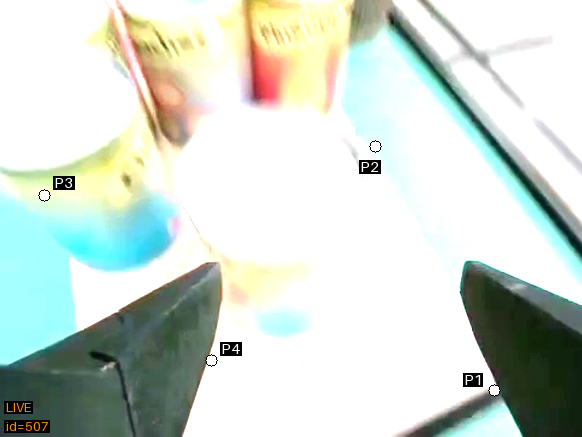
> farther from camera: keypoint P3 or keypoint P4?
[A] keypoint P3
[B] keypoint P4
B
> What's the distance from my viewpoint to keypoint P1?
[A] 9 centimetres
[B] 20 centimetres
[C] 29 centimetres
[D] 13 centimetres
B
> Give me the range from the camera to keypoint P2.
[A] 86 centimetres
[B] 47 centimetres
B
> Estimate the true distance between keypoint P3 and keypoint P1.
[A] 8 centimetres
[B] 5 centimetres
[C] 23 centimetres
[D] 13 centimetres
C
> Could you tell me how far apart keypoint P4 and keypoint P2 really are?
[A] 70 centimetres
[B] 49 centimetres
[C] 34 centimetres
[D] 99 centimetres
C
